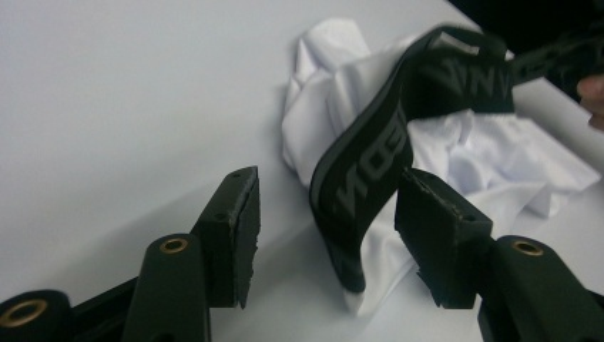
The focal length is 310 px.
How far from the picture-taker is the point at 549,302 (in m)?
0.051

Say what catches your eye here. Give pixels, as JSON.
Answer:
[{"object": "white garment", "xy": [470, 150]}, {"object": "waistband", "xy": [363, 156]}]

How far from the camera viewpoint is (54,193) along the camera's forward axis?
12.1 centimetres

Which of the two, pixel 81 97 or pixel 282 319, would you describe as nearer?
pixel 282 319

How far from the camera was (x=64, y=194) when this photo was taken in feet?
0.400

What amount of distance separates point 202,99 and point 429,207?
14.0 centimetres

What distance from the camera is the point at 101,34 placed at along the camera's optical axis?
0.174m

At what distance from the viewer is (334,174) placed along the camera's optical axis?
108mm

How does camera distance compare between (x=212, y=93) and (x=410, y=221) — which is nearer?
(x=410, y=221)

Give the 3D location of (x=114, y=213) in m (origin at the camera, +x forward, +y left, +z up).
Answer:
(0.125, 0.076, -0.017)

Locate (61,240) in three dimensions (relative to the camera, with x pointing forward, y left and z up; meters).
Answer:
(0.113, 0.088, -0.025)

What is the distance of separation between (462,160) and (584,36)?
194 mm

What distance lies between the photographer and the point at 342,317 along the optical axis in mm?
136

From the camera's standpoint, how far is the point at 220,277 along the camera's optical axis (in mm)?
71

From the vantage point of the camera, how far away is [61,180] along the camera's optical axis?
12.4cm

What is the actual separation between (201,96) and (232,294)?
13.4 cm

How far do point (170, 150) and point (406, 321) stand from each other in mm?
140

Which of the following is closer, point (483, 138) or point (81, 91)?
point (81, 91)
